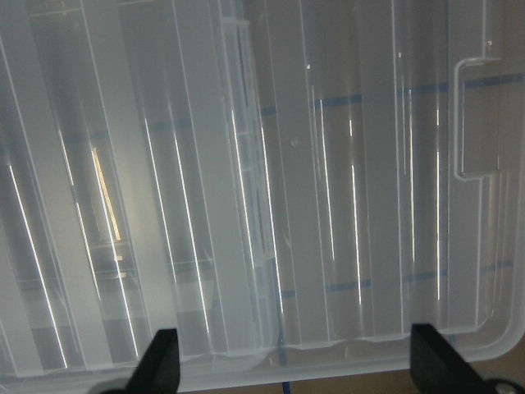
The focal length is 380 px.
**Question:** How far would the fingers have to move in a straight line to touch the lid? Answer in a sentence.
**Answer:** The straight-line distance between the gripper tips and the lid is 0.146 meters.

